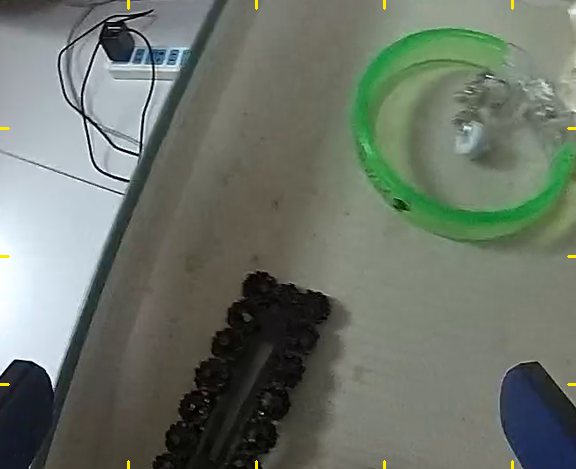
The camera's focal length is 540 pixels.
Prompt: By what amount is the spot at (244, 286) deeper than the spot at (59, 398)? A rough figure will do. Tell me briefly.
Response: My estimate is 3 centimeters.

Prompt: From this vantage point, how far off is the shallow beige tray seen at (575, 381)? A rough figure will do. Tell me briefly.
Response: 15 centimeters or so.

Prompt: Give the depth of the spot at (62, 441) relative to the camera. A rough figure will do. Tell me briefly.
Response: The spot at (62, 441) sits about 13 centimeters away.

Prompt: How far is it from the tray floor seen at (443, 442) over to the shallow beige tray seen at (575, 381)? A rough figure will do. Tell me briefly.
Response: Best guess: 5 centimeters.

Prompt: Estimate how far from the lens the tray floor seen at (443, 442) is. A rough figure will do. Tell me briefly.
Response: Approximately 14 centimeters.

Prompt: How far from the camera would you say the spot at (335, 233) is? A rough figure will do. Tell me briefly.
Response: It's 17 centimeters away.

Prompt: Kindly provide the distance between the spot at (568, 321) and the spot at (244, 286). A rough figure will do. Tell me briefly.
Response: Roughly 10 centimeters in a straight line.

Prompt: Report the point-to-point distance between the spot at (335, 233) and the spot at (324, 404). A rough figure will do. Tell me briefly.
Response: Somewhere around 5 centimeters.

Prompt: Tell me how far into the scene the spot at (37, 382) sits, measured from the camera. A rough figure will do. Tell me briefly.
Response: I'd say 10 centimeters.

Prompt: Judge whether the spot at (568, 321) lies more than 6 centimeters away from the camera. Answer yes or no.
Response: Yes.

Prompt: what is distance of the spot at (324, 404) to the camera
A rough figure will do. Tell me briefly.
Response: Its depth is about 15 centimeters.

